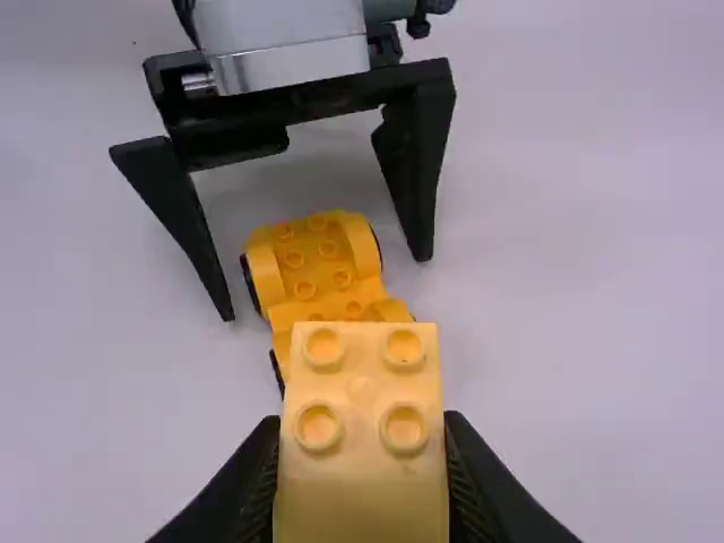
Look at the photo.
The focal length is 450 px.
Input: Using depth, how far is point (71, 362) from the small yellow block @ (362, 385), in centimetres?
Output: 16.1
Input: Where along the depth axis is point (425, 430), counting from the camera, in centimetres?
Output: 8.4
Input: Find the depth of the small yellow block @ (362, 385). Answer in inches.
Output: 3.6
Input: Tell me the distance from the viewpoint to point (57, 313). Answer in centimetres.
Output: 20.1
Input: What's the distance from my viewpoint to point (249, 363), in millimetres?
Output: 195
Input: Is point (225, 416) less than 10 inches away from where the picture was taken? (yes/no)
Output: yes
